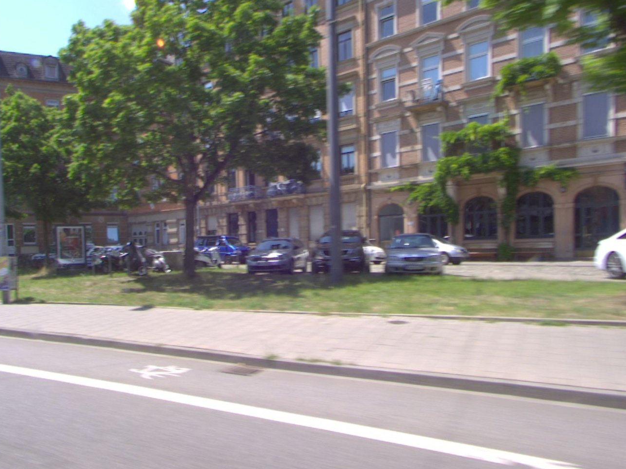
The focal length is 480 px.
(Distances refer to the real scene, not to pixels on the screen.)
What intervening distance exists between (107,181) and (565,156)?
20.6 meters

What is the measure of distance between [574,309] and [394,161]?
2144 centimetres

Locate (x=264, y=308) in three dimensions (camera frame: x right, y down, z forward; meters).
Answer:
(-1.04, 1.53, 10.02)

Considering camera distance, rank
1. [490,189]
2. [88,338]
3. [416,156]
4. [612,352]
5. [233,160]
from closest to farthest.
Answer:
[612,352], [88,338], [233,160], [490,189], [416,156]

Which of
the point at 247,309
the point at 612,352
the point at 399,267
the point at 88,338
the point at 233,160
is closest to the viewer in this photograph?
the point at 612,352

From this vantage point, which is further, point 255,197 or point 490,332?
point 255,197

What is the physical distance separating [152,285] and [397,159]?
17.8 metres

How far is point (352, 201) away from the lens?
30.5 metres

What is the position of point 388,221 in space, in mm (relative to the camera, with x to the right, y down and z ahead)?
(4803, -801, 31241)

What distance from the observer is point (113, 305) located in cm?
1130

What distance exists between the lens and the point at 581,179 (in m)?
23.4

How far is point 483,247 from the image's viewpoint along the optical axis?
1020 inches

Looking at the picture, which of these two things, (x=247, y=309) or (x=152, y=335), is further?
(x=247, y=309)

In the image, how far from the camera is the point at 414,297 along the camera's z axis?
10.5 metres

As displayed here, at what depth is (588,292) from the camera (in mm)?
9897

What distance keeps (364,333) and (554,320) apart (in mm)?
2996

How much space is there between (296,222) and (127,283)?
17.7 metres

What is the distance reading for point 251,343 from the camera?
7.34 meters

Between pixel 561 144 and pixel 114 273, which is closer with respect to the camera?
pixel 114 273

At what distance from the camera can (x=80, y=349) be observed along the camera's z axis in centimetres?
752

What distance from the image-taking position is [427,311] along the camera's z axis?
8.98 meters

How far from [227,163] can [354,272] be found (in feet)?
19.5

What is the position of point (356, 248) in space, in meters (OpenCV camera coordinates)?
(1.41, 0.45, 15.77)
